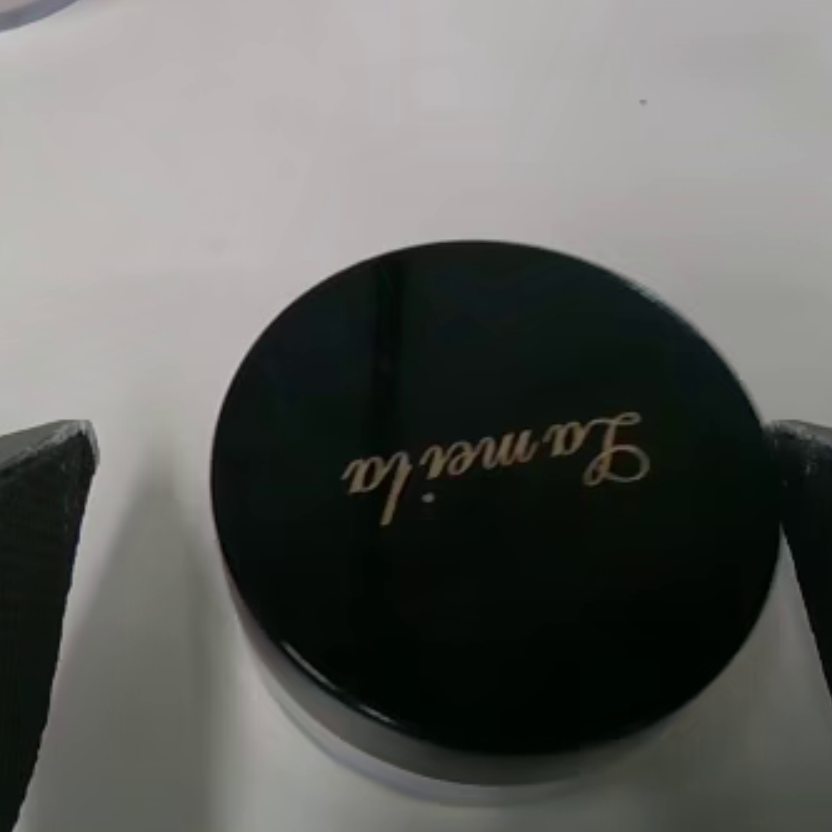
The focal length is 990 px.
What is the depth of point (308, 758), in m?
0.105
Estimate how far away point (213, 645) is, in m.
0.110
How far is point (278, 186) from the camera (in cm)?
14.9
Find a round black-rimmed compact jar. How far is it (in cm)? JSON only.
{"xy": [498, 490], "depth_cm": 8.7}
